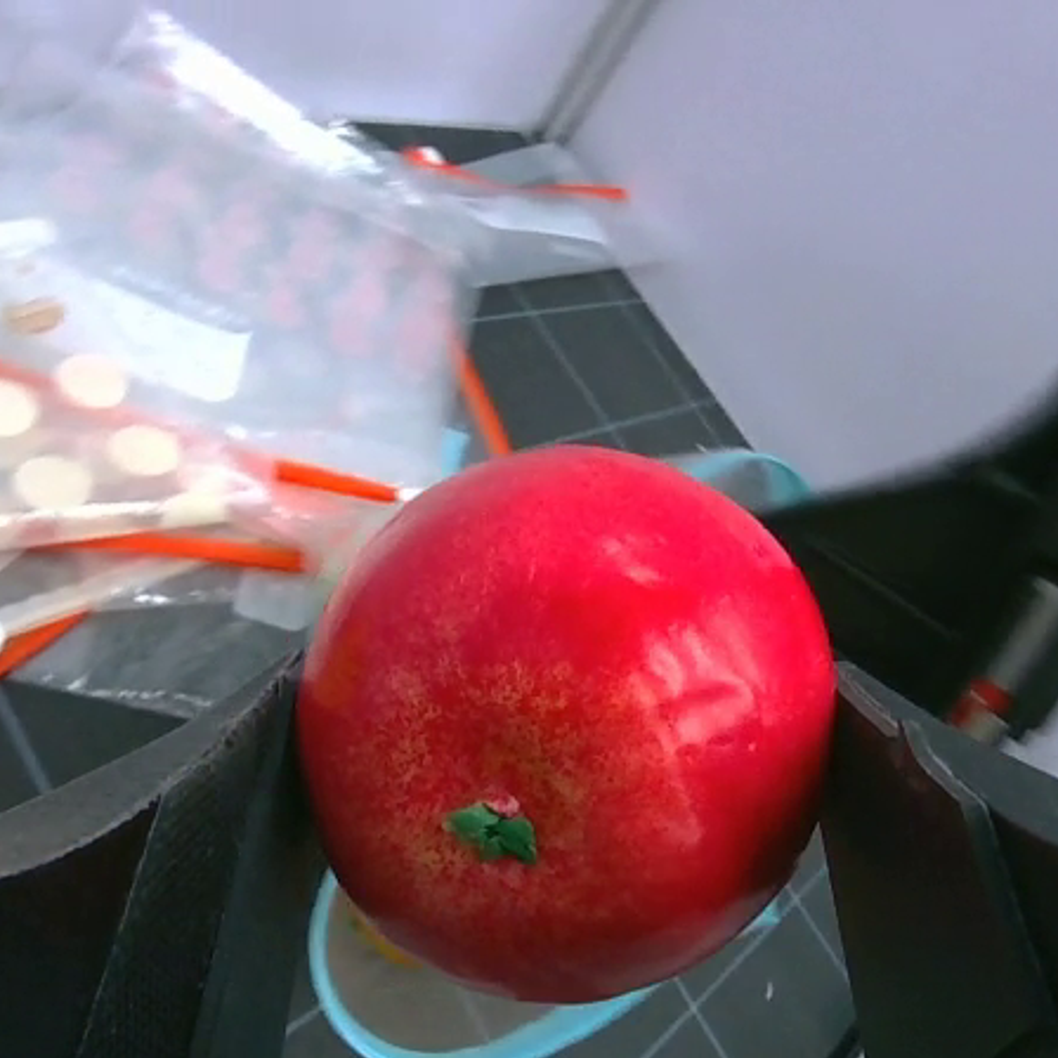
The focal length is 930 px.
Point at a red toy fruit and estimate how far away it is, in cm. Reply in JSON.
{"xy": [570, 686], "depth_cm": 10.5}
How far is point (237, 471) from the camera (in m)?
0.440
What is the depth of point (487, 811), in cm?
10.6
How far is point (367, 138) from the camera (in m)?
0.701
